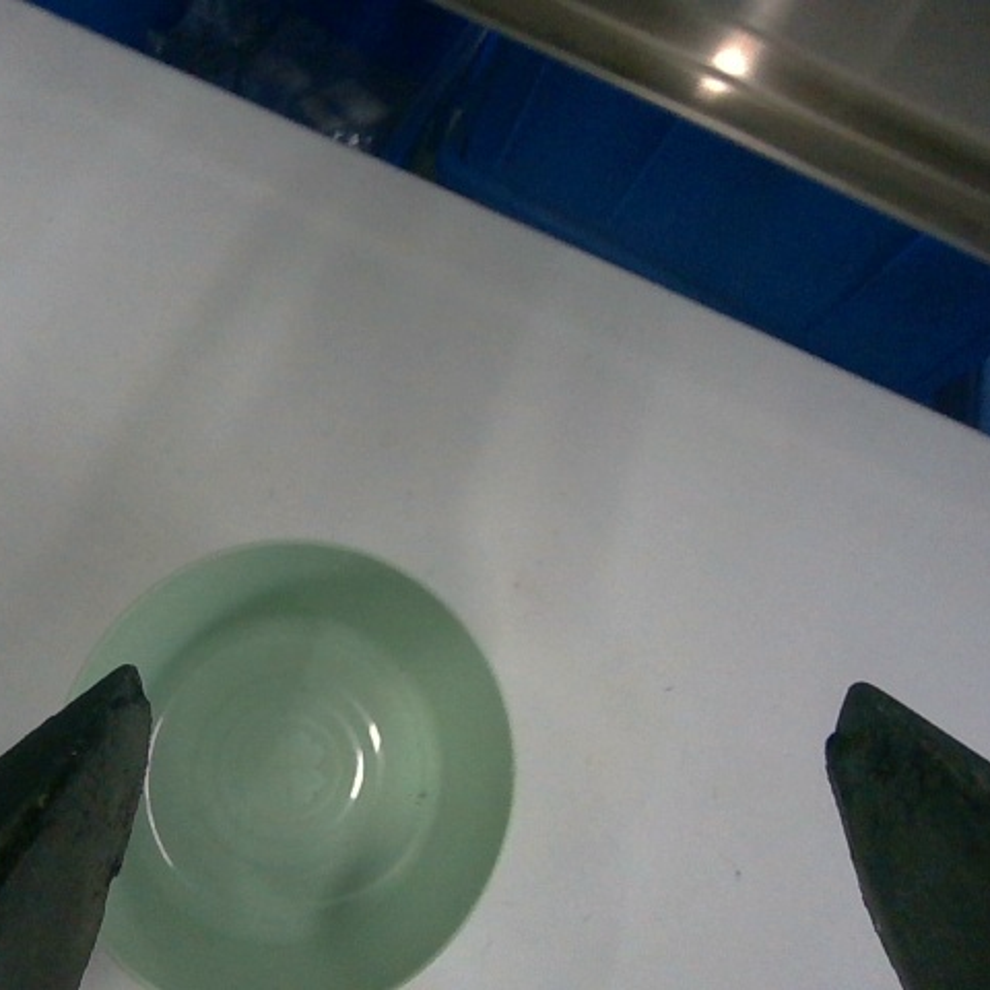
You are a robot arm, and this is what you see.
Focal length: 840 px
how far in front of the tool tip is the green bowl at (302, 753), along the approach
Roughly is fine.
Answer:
The remaining forward travel before the fingers are even with the green bowl at (302, 753) is 98 mm.
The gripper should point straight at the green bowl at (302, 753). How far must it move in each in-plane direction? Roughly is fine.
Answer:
The lateral and vertical move bringing the gripper in line with the green bowl at (302, 753) is 45 mm left and 111 mm down.
